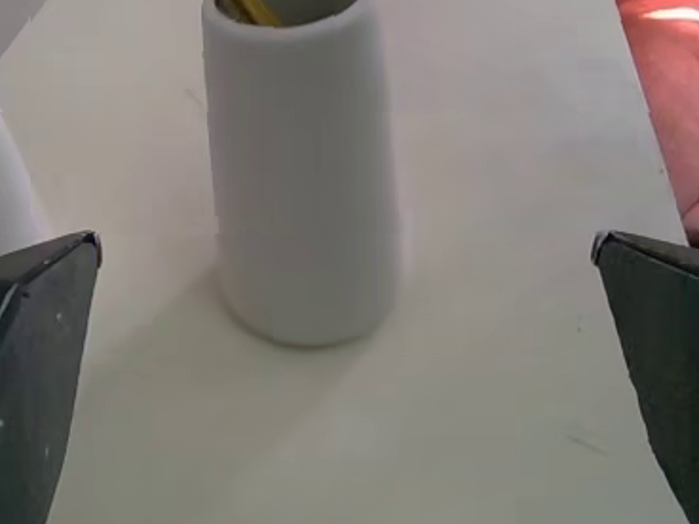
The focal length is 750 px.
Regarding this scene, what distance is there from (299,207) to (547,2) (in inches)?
11.93

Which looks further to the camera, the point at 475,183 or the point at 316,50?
the point at 475,183

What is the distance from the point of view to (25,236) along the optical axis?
0.298 meters

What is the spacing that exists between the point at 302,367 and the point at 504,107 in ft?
0.643

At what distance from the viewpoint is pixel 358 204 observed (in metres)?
0.278

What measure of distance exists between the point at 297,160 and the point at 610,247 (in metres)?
0.162

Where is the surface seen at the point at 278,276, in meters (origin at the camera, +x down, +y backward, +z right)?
(0.005, -0.283, -0.027)

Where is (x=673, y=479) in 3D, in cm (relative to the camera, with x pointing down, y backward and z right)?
(2.5, -9.0, 3.7)

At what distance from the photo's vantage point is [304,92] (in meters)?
0.237

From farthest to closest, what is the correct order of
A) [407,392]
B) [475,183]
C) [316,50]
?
1. [475,183]
2. [407,392]
3. [316,50]

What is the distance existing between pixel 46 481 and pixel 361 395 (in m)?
0.219

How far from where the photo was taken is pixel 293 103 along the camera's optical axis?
23.8 centimetres

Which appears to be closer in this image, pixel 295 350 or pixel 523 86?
pixel 295 350

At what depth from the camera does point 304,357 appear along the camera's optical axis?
0.999 feet

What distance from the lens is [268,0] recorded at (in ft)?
0.845

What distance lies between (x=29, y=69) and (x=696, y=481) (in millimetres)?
473

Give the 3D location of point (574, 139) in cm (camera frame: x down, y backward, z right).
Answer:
(-6.3, -39.0, 11.4)

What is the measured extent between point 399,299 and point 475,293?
0.032 meters

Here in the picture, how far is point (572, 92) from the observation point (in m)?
0.418

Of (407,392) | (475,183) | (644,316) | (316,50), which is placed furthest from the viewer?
(475,183)

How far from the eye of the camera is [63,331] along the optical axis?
0.278ft

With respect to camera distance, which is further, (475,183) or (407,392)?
(475,183)

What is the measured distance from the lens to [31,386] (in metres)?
0.073
